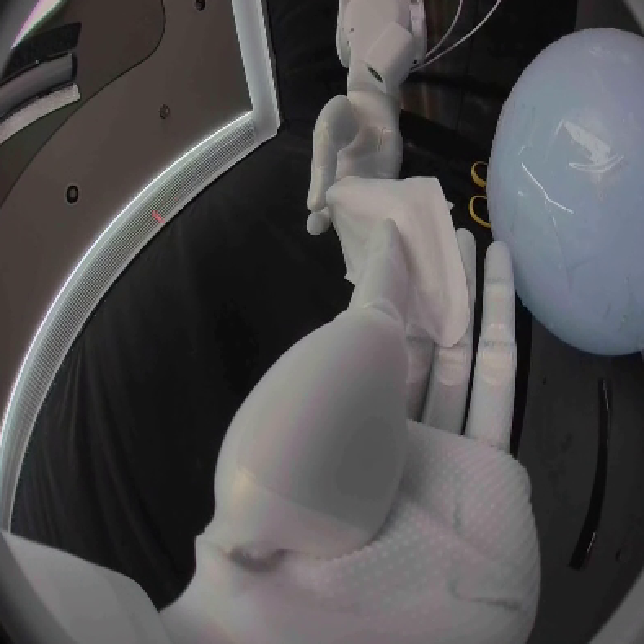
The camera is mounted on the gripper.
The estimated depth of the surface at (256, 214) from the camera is 99.9 centimeters.
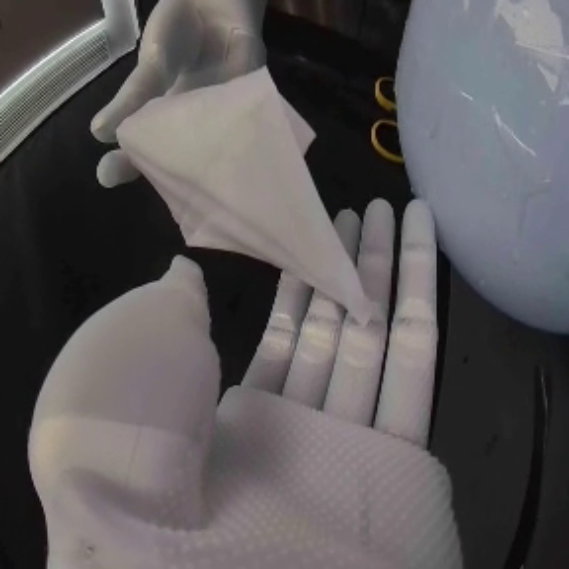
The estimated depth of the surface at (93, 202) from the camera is 70.6 centimeters.
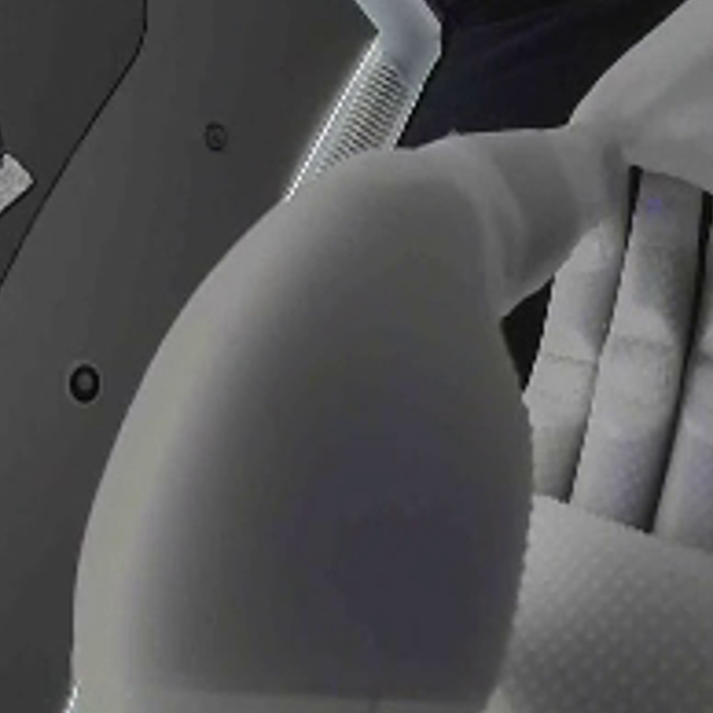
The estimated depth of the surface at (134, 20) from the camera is 103.3 centimeters.
